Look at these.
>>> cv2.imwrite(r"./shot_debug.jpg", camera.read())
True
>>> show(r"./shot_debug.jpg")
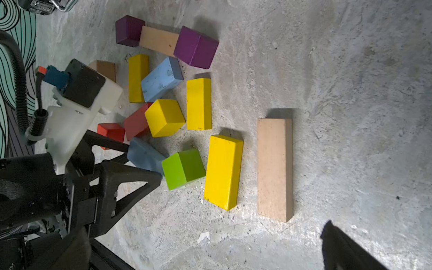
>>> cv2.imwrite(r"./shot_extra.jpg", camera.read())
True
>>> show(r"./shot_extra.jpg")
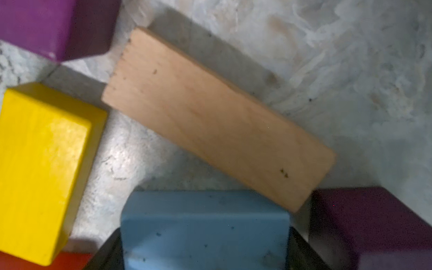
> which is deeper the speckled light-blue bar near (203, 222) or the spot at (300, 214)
the spot at (300, 214)
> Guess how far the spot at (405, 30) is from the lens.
0.085 m
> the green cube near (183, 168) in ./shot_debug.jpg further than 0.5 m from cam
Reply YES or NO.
NO
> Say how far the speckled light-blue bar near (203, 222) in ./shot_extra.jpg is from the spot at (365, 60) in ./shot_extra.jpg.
0.079 m
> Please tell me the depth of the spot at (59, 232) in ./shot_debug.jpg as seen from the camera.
0.468 m
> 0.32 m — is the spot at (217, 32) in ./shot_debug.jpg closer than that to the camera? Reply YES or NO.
YES
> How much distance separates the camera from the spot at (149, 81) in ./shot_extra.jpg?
0.071 m
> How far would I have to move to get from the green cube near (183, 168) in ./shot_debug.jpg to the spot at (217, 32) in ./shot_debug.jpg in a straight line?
0.135 m
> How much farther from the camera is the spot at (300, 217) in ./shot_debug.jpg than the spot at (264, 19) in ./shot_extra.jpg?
0.122 m
